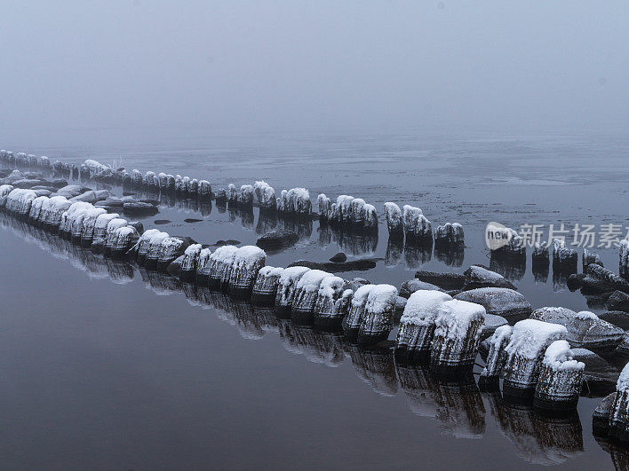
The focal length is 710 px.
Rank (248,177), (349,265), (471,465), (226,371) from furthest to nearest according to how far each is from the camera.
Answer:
1. (248,177)
2. (349,265)
3. (226,371)
4. (471,465)

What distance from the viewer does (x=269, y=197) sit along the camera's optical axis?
31367 mm

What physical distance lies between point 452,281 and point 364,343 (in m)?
5.28

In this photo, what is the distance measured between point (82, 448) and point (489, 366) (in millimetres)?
6231

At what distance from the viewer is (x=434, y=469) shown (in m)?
9.15

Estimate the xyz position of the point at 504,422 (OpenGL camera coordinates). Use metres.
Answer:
(2.76, -2.72, -10.33)

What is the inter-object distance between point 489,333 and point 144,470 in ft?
23.2

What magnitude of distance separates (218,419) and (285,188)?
29516 millimetres

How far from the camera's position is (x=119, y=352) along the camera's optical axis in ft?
44.4

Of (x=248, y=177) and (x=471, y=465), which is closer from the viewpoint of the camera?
(x=471, y=465)

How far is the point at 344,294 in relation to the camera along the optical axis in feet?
46.6

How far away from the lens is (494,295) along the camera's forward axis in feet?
50.0

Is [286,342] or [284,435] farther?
[286,342]

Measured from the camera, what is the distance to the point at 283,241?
24.0 meters

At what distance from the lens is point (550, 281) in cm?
1869

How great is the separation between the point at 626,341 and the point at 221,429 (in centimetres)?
742

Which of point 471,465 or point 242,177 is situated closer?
point 471,465

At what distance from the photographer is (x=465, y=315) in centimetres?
1121

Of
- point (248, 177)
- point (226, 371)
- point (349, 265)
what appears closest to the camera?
point (226, 371)

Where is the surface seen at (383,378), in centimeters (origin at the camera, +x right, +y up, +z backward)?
(116, -241, -1201)

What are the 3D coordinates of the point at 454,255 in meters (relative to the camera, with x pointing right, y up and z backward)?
(4.30, -0.63, -21.87)

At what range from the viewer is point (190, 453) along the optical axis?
9.70 metres

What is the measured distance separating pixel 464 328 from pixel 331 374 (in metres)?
2.51
